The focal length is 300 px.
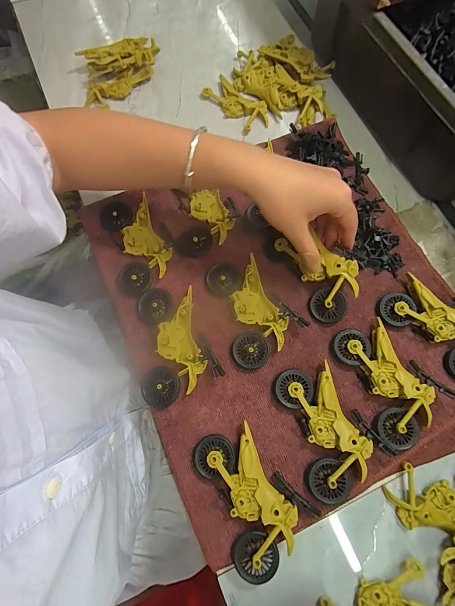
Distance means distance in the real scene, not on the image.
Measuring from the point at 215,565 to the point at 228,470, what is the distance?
0.260 ft

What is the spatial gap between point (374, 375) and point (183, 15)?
583 millimetres

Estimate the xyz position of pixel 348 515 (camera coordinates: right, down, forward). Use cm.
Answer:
(11.3, 19.8, 27.7)

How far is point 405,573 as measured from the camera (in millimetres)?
253

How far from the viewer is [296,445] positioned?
0.931ft

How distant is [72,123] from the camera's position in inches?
9.72

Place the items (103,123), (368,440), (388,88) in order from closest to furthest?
(103,123)
(368,440)
(388,88)

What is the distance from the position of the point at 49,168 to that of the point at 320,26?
16.40 inches

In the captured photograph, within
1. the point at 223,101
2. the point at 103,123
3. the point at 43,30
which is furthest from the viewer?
the point at 43,30

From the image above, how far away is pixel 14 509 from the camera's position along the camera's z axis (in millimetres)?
167

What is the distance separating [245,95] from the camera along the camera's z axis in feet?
1.339

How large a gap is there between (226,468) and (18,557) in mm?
158

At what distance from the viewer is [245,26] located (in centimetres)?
44.4

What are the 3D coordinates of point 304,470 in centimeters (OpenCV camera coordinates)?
(7.2, 15.7, 27.7)

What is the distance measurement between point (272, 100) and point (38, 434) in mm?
442

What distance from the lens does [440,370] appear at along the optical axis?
30.3 cm

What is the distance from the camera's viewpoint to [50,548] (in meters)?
0.176

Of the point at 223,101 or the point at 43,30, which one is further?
the point at 43,30

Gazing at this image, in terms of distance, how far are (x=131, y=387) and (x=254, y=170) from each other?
0.251 m

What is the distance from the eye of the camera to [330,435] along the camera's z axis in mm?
273

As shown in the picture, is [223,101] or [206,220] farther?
[223,101]

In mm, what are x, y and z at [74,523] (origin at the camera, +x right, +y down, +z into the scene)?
(-100, 144, 194)

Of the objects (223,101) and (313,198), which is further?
(223,101)
